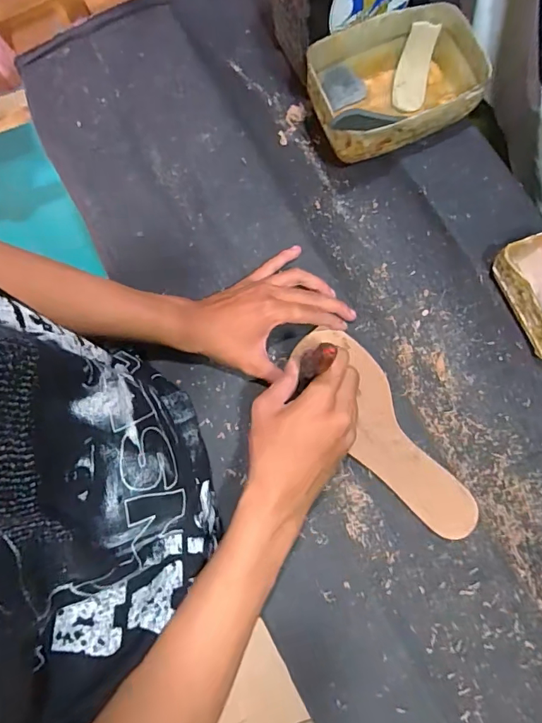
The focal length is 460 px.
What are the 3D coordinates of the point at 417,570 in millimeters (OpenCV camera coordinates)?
(140, 198, 433)

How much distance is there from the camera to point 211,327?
1.465ft

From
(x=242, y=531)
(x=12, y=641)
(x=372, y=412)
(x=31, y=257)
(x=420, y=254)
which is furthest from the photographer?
(x=420, y=254)

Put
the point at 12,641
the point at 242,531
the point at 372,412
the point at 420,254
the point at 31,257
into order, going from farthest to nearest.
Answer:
the point at 420,254, the point at 372,412, the point at 31,257, the point at 242,531, the point at 12,641

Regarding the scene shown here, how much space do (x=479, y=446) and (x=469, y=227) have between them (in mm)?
242

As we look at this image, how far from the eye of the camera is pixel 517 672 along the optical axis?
1.354 feet

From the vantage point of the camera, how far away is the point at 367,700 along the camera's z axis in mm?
417

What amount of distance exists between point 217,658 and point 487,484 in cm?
30.3

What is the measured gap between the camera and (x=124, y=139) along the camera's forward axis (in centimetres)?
56.0

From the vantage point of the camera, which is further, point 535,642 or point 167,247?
point 167,247

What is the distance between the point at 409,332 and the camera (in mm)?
505

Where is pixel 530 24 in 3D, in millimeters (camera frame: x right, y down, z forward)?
(392, -507, 659)

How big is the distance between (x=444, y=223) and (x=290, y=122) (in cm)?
23.7

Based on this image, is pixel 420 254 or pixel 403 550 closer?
pixel 403 550

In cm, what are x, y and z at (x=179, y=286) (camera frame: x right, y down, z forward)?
(-10.0, -8.4, 51.3)

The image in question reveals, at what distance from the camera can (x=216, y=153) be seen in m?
0.55

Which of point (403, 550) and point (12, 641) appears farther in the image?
point (403, 550)

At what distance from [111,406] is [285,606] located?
0.871 ft

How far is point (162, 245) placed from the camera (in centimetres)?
52.5

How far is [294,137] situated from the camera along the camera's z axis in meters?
0.58

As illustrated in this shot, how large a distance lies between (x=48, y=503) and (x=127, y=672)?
14.7 cm

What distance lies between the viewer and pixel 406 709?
1.354 ft

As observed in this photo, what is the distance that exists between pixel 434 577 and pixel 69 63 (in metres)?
0.73
